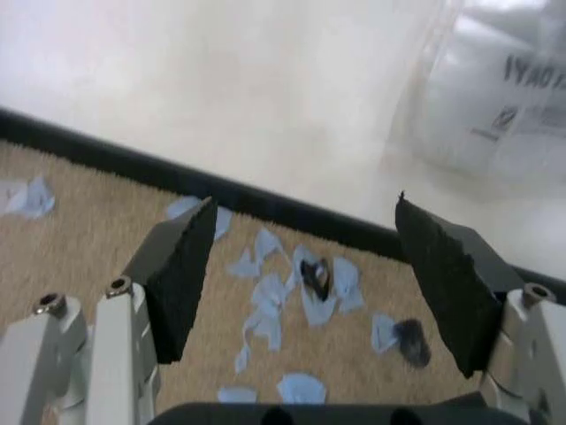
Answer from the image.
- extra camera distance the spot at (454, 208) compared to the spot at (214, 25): 5 inches
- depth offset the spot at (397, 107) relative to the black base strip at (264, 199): -5 inches
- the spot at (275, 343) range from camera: 16 inches
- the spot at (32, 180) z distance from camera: 18 inches
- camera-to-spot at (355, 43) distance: 13 inches
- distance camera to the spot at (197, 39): 14 inches
